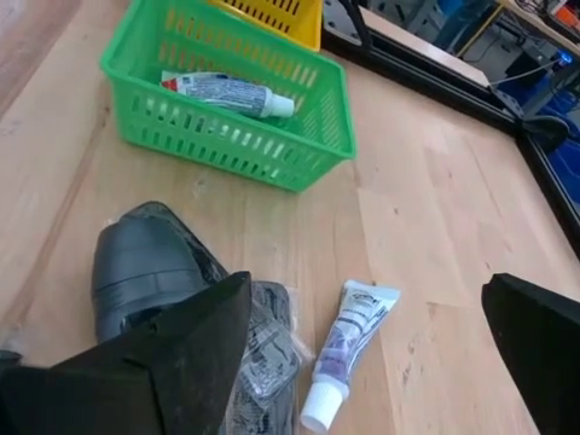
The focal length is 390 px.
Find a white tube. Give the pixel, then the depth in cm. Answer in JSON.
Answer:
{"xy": [346, 340], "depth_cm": 21.2}

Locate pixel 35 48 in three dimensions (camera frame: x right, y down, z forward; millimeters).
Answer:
(-161, -108, 271)

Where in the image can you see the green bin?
(302, 134)

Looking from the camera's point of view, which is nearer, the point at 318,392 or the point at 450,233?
the point at 318,392

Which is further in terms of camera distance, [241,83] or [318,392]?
[241,83]

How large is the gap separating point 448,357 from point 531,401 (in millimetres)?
195

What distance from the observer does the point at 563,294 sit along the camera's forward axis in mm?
366

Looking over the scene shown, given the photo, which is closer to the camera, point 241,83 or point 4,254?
point 4,254

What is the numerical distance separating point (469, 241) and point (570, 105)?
10.421 feet

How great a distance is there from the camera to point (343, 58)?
1.496 ft

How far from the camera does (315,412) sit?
18.9cm

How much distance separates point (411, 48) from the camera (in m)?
0.51

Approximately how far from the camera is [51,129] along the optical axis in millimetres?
240

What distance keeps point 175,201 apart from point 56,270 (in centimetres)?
7.4

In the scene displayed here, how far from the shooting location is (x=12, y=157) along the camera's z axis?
0.22 m

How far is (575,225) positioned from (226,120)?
42.9cm

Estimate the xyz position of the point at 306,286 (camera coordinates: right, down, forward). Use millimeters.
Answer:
(11, 43, 248)

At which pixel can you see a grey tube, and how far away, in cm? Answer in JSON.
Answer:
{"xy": [145, 260], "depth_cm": 17.4}

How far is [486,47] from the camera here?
9.916 ft

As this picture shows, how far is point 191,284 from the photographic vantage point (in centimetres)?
17.9
